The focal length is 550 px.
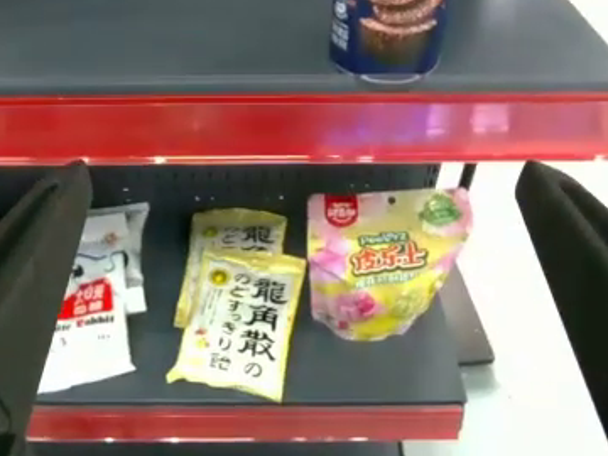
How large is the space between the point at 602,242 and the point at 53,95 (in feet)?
0.962

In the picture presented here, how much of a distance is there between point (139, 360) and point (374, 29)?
50.5 centimetres

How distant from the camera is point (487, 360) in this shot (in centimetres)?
119.0

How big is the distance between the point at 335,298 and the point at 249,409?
0.522ft

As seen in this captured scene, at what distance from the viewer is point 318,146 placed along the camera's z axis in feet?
1.071

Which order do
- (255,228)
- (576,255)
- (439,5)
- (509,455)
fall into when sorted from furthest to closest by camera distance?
(509,455), (255,228), (439,5), (576,255)

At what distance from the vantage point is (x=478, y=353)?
3.930 ft

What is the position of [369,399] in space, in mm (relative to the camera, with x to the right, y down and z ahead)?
(72, 197, 659)

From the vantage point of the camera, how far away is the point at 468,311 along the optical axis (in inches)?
49.19

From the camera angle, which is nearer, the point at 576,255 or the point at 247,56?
the point at 576,255

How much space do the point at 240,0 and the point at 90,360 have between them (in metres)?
0.451

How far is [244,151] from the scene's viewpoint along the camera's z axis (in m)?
0.323

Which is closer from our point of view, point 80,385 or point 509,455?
point 80,385

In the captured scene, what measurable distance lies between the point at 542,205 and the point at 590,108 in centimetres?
25.6

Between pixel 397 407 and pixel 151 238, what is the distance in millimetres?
396

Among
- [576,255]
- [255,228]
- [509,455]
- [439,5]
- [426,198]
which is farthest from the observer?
[509,455]

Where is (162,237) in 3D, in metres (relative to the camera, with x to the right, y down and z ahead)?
(-0.205, 0.014, 0.784)

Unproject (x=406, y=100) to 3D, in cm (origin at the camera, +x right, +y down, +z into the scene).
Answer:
(5.7, -7.3, 32.0)

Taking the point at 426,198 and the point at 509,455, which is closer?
the point at 426,198

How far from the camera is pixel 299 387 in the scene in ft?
2.151

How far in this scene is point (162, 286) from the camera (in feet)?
2.397

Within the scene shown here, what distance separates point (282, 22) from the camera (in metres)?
0.364

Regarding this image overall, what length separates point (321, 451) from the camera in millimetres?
930
